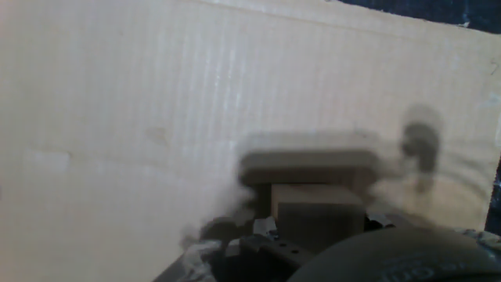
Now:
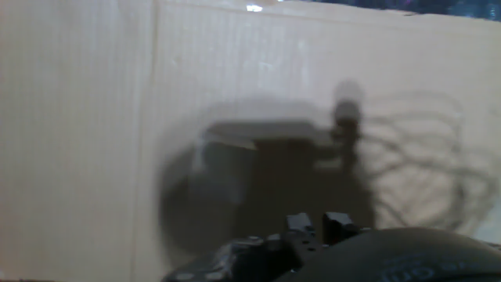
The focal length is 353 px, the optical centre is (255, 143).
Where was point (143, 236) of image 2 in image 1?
out of view
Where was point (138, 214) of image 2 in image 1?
out of view
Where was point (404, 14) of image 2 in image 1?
out of view
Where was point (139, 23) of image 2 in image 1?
out of view
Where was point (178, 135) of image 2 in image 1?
out of view
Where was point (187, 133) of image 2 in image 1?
out of view
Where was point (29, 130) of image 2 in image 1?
out of view
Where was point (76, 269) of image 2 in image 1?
out of view
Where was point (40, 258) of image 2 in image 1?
out of view
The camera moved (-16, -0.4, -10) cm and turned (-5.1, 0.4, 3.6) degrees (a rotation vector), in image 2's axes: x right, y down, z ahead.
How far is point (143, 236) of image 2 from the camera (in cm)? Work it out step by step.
Match in image 1: out of view, so can't triangulate
Depth by eye ≈ 34.7 cm
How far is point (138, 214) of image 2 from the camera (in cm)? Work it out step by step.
Match in image 1: out of view, so can't triangulate
Depth by eye ≈ 34.2 cm
